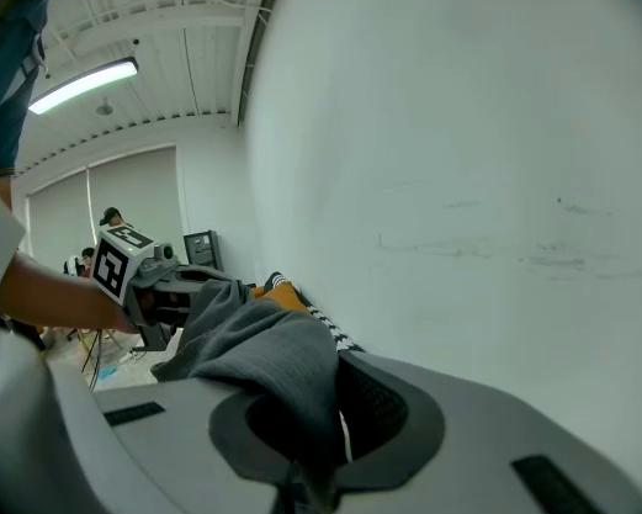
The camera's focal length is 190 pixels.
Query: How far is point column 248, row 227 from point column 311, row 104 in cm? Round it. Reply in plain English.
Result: I get 259 cm.
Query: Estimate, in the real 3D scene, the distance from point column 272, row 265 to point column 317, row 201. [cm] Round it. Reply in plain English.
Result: Roughly 115 cm in a straight line.
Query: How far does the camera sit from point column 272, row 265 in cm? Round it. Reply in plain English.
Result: Depth: 161 cm.
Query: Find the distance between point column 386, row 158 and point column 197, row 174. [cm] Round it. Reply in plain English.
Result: The distance is about 315 cm.
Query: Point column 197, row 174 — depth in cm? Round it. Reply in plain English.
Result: I'd say 246 cm.
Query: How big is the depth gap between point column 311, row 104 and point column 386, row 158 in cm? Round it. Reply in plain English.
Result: Around 21 cm, I think.
